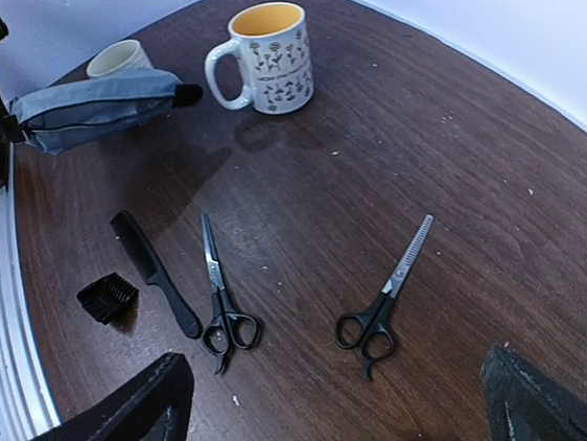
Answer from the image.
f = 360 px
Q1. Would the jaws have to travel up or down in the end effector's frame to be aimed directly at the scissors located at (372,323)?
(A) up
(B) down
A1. (B)

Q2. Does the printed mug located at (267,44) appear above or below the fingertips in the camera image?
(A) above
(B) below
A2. (A)

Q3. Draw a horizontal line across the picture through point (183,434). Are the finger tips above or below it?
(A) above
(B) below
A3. (A)

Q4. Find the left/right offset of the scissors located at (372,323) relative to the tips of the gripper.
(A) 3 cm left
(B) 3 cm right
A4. (B)

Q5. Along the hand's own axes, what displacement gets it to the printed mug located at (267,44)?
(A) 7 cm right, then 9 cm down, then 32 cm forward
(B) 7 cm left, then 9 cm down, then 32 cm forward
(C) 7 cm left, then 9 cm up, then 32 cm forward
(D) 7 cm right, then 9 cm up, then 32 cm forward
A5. (C)

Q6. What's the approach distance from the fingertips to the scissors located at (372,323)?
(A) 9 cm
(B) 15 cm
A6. (B)

